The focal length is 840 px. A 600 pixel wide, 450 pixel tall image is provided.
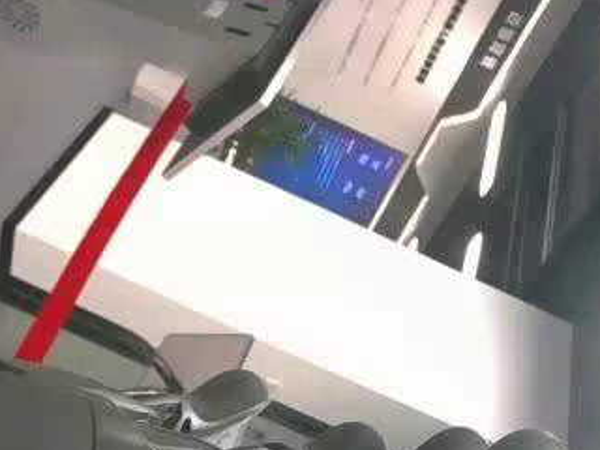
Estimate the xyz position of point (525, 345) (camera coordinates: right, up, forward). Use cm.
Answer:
(118.8, -63.4, 429.7)

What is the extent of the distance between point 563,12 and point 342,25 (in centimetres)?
160.0

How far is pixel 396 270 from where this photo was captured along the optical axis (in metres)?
4.426

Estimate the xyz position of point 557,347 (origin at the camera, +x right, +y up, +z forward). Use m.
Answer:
(1.372, -0.652, 4.338)

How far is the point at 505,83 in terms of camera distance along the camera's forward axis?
5953 mm

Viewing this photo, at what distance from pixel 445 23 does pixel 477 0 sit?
0.923ft

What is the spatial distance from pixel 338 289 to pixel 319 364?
48.1 cm

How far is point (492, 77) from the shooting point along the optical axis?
5955 mm

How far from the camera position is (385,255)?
14.739ft

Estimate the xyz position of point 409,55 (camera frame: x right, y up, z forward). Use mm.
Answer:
(811, 1237, 6043)

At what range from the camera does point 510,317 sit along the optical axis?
173.57 inches

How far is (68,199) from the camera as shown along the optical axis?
415.3 cm

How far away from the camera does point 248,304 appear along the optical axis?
13.224 ft

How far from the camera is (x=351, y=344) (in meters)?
4.026

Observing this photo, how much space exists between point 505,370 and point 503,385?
91 mm

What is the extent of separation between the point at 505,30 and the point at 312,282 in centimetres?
280.8

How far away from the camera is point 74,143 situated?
4380mm
